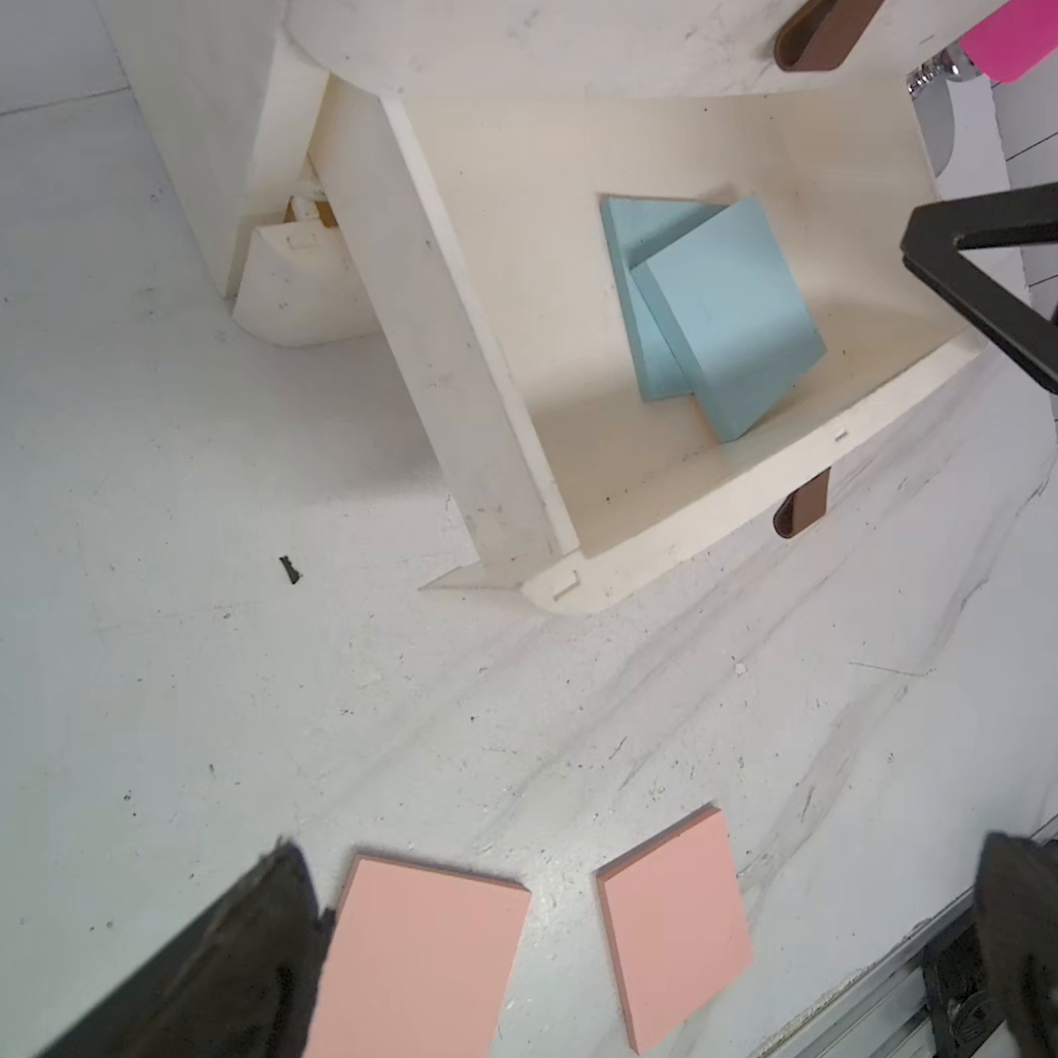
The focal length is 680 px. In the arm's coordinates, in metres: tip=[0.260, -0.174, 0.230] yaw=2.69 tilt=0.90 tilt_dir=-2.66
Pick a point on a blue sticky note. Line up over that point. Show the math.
Blue sticky note: at (718, 286)
Going straight down, the gripper lands at: (299, 724)
Error right in the image ≈ 0.112 m
Error up in the image ≈ 0.156 m
Image right, in the arm's axes = (cos(yaw), sin(yaw)) = (cos(2.69), sin(2.69)) = (-0.900, 0.436)
Image up, in the arm's axes = (-sin(yaw), cos(yaw)) = (-0.436, -0.900)
Move = error right × image right + error up × image up = 0.112 × (-0.900, 0.436) + 0.156 × (-0.436, -0.900) = (-0.169, -0.092) m
Target = tip + move = (0.260, -0.174) + (-0.169, -0.092) = (0.091, -0.266) m
Length of the move = √((-0.169)² + (-0.092)²) = 0.192 m
Lined up before the move (within 0.02 m)? 0.192 ≥ 0.02, so no
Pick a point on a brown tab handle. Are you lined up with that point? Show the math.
Brown tab handle: at (819, 32)
Going straight down, the gripper lands at: (299, 724)
Error right in the image ≈ 0.081 m
Error up in the image ≈ 0.190 m
Image right, in the arm's axes = (cos(yaw), sin(yaw)) = (cos(2.69), sin(2.69)) = (-0.900, 0.436)
Image up, in the arm's axes = (-sin(yaw), cos(yaw)) = (-0.436, -0.900)
Move = error right × image right + error up × image up = 0.081 × (-0.900, 0.436) + 0.190 × (-0.436, -0.900) = (-0.156, -0.136) m
Target = tip + move = (0.260, -0.174) + (-0.156, -0.136) = (0.104, -0.310) m
Length of the move = √((-0.156)² + (-0.136)²) = 0.207 m
Lined up (within 0.02 m)? 0.207 ≥ 0.02, so no
